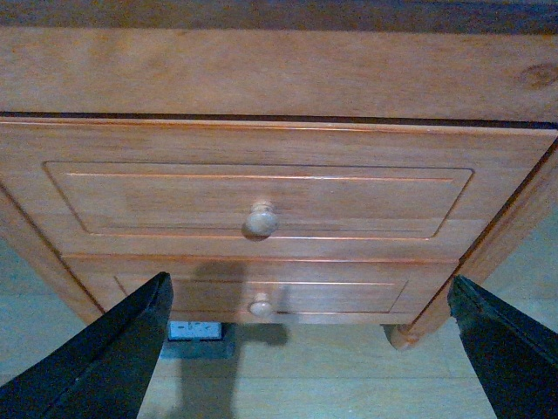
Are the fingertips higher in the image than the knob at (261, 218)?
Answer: No.
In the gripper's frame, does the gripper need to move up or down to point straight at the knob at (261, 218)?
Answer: You'd move down.
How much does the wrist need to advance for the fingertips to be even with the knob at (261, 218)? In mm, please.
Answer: 131 millimeters along the approach axis.
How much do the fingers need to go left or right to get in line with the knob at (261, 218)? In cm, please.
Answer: It's 2.1 centimeters to the left.
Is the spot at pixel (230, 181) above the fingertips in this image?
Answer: Yes.
